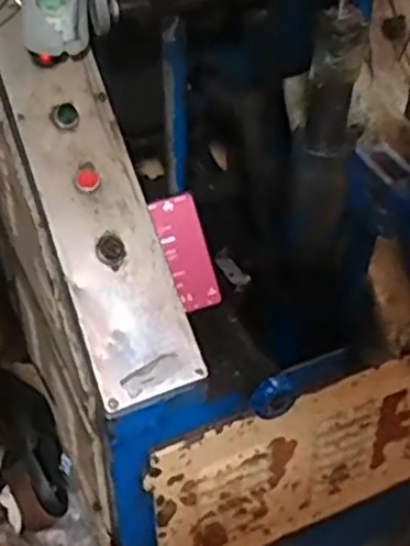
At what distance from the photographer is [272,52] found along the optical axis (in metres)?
1.179

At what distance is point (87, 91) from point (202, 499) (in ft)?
1.791

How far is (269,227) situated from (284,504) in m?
0.390

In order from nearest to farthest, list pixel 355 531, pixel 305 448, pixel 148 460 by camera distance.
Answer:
pixel 148 460 < pixel 305 448 < pixel 355 531

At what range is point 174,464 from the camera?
0.930 m

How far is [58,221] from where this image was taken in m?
0.865

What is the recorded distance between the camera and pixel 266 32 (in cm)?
116.9

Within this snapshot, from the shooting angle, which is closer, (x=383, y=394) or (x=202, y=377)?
(x=202, y=377)

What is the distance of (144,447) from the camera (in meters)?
0.891

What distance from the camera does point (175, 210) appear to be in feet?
3.108

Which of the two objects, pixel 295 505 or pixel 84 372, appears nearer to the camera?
pixel 84 372

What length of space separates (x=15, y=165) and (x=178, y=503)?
48.1 cm

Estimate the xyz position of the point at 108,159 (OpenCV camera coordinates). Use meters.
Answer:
(-0.123, -0.143, 0.894)

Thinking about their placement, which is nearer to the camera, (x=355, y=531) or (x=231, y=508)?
(x=231, y=508)

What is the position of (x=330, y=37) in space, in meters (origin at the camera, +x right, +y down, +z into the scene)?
(0.132, -0.246, 0.737)

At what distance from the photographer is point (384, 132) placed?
3.125 ft

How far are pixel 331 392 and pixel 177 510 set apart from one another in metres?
0.250

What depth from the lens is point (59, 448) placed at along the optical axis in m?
1.121

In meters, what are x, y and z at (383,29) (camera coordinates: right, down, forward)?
(0.261, -0.357, 1.031)

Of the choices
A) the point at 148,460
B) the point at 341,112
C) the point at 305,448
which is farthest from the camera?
the point at 305,448

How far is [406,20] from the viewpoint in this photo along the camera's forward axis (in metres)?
1.028

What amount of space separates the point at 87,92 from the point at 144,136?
13.43 inches

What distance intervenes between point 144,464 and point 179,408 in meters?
0.079
